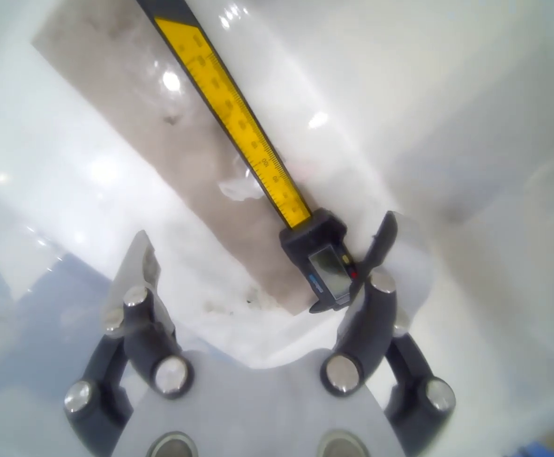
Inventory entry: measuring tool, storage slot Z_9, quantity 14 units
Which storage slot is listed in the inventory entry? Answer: Slot Z_9
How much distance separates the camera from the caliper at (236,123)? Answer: 101 millimeters
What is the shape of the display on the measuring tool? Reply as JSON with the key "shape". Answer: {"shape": "rectangular"}
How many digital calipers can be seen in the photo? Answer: There is one digital caliper.
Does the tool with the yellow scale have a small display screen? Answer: Yes, it does.
